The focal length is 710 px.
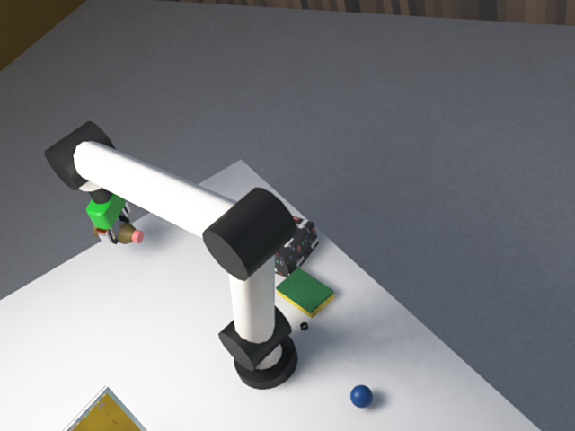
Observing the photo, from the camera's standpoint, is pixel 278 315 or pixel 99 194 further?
pixel 99 194

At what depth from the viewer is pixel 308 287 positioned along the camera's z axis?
60.86 inches

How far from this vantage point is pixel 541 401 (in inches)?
81.57

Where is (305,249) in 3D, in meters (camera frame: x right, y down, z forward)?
(0.040, 0.077, 1.621)

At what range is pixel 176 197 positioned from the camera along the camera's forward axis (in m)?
1.151

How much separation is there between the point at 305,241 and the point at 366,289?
181 millimetres

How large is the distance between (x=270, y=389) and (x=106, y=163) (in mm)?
545

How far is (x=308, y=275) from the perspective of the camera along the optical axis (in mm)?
1572

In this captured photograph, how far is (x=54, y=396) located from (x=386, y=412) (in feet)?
2.339

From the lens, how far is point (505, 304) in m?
2.338

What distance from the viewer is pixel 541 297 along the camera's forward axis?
2327 millimetres

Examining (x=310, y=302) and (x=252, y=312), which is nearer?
(x=252, y=312)

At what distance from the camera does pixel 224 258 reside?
1.061 m

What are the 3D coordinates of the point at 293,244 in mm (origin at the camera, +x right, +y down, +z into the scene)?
(13, 65, 1581)

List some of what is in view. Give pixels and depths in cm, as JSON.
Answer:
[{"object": "sponge", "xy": [305, 293], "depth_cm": 153.7}]

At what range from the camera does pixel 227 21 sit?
417.1cm

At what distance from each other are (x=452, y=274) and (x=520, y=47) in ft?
4.673

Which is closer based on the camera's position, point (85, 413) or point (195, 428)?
point (85, 413)
